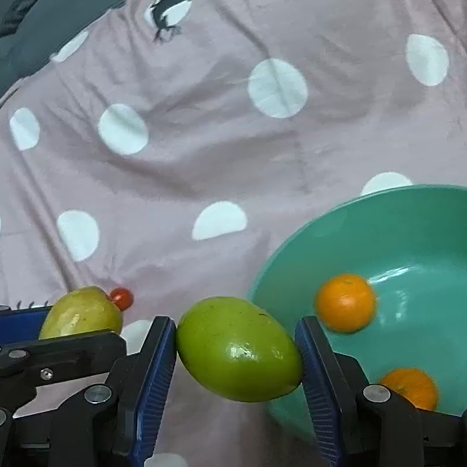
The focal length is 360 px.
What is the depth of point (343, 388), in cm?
8.1
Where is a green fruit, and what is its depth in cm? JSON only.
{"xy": [232, 347], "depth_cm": 10.1}
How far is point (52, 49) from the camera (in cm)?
55.5
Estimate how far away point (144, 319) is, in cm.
39.3
